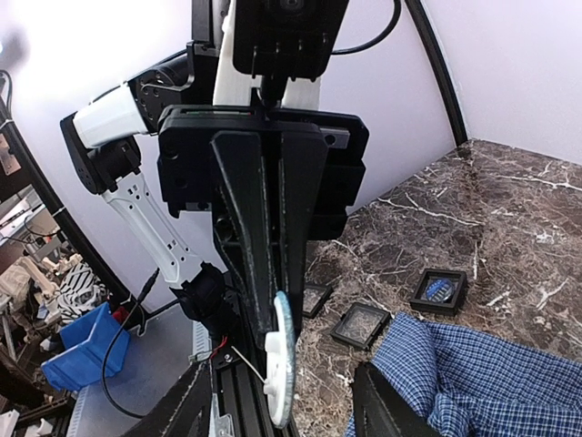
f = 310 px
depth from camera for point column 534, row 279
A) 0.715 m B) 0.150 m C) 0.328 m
C

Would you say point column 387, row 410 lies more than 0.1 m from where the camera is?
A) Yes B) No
B

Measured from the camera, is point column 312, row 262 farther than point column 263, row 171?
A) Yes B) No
A

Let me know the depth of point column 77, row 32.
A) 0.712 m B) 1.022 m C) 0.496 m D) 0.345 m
C

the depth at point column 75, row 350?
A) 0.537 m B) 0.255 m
A

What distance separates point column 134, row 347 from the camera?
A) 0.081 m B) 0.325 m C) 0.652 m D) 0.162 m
C

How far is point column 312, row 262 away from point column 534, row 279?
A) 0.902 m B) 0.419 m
B

